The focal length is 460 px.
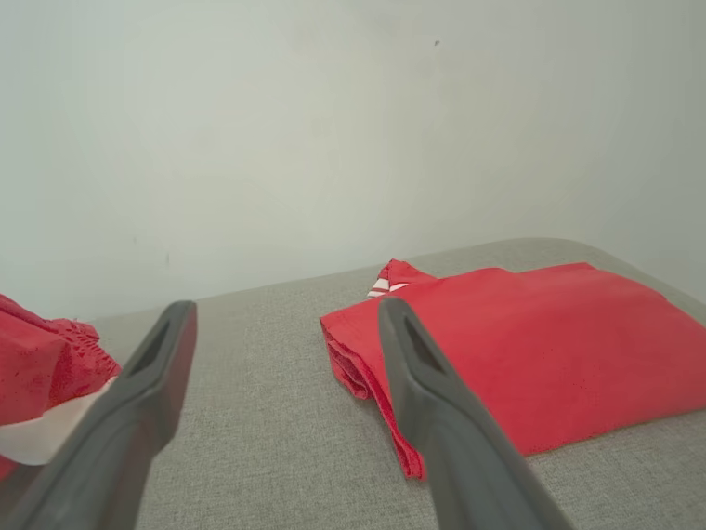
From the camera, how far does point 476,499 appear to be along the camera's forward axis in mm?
67

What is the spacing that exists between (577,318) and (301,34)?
429 millimetres

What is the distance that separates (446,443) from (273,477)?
18.8 cm

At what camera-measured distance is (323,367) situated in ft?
1.04

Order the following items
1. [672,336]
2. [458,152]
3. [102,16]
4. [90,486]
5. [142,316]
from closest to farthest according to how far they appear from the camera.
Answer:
[90,486] < [672,336] < [142,316] < [102,16] < [458,152]

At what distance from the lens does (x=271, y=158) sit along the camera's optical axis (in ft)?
1.87

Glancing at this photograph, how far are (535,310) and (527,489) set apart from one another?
9.56 inches

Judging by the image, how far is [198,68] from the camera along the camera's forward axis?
52.4cm

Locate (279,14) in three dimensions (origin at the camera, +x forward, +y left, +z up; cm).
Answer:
(52.3, 8.3, 27.9)

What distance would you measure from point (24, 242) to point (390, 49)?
0.51 meters

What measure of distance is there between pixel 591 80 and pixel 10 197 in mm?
737

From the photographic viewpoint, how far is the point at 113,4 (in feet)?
1.60

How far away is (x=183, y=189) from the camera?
56.4 centimetres

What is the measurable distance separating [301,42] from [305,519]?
49.9cm

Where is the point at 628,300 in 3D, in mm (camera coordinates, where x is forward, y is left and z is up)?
(309, -176, -24)

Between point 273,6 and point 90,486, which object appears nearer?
point 90,486

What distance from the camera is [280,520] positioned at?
0.21m

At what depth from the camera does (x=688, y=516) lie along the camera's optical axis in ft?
0.67

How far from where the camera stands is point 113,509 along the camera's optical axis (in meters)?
0.06

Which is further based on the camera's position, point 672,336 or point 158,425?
point 672,336

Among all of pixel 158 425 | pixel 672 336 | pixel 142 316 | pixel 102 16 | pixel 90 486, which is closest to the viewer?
pixel 90 486

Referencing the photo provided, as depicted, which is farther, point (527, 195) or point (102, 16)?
point (527, 195)

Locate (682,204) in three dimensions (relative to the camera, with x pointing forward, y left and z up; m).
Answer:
(0.692, -0.464, 0.084)
